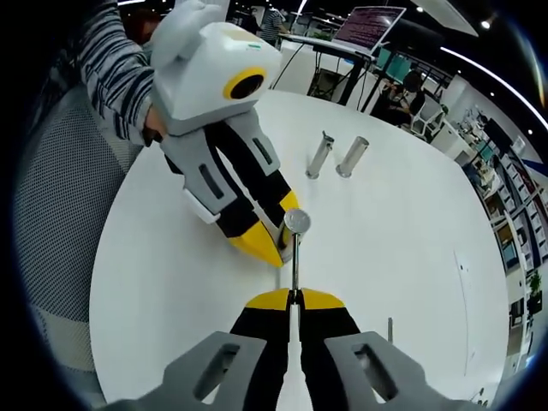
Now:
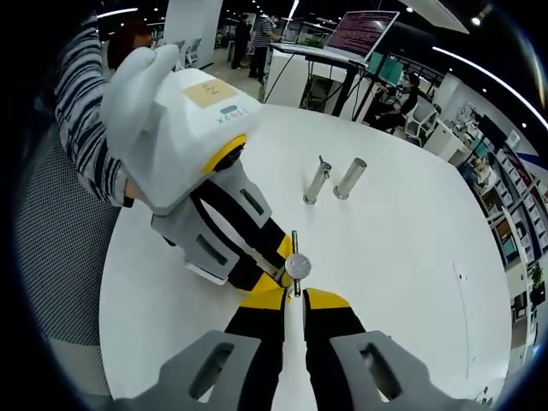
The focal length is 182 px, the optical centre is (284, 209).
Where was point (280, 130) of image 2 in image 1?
[286, 113]
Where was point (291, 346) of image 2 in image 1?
hidden
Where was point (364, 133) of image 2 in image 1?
[369, 122]
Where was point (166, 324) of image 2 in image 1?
[160, 287]
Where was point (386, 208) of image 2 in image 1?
[388, 190]
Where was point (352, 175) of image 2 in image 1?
[354, 152]
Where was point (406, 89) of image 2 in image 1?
[413, 87]
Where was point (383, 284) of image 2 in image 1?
[383, 262]
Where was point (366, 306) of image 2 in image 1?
[366, 282]
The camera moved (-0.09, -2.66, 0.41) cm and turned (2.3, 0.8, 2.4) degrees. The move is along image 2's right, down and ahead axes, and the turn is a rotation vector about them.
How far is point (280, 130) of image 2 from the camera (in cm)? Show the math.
Same point in image 1: (286, 113)
Lens distortion: too large to triangulate
Depth ~ 33.9 cm
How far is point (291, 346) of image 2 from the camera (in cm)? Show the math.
Same point in image 1: hidden, so can't triangulate
Depth ~ 13.6 cm
